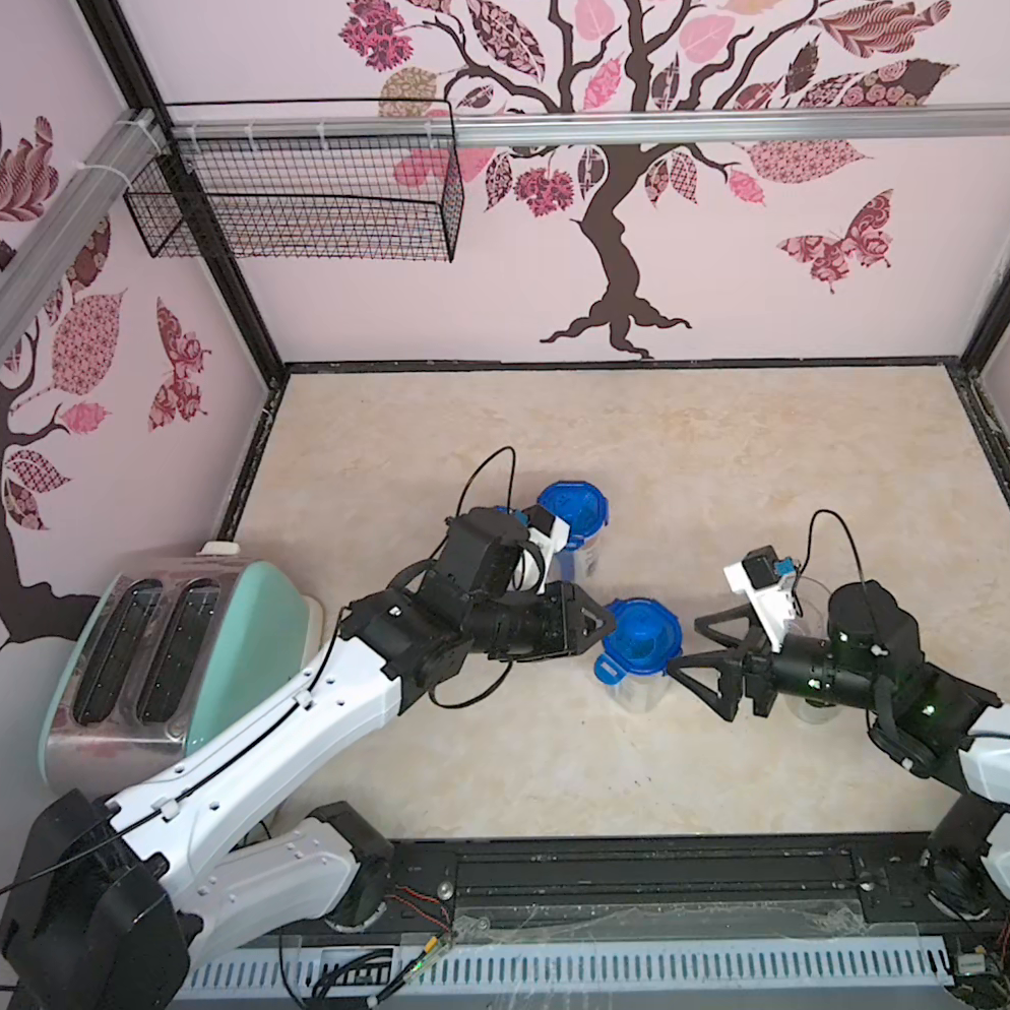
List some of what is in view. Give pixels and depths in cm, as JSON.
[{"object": "black base rail frame", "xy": [827, 883], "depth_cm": 76.8}]
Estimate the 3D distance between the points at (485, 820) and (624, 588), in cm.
31.8
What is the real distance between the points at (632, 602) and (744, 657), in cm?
16.0
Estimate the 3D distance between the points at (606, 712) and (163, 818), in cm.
53.7
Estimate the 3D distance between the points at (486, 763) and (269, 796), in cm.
40.2
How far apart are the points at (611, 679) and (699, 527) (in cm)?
33.9
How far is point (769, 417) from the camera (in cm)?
116.8
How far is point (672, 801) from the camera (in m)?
0.813
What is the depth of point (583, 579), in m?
0.950
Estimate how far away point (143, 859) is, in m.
0.406
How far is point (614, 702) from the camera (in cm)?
87.2
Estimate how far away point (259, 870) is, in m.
0.547
